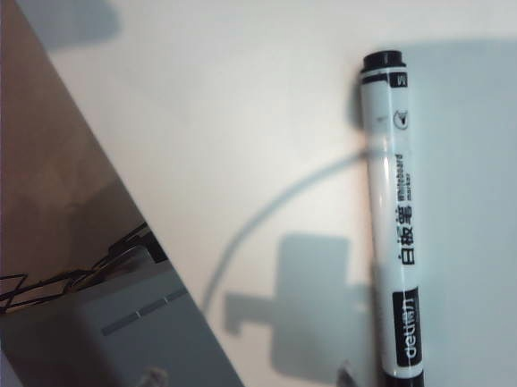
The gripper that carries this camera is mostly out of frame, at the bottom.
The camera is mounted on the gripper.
Estimate the left/right move needed to align the gripper with the black marker. I need it in centimetres.
Answer: Right by 4.3 centimeters
What is the vertical displacement of the black marker from the gripper axis in the gripper's frame? I need it in centimetres.
Answer: Up by 0.3 centimeters
How much more forward travel do the fingers need to be level with the black marker? I need it in centimetres.
Answer: 5.5 centimeters
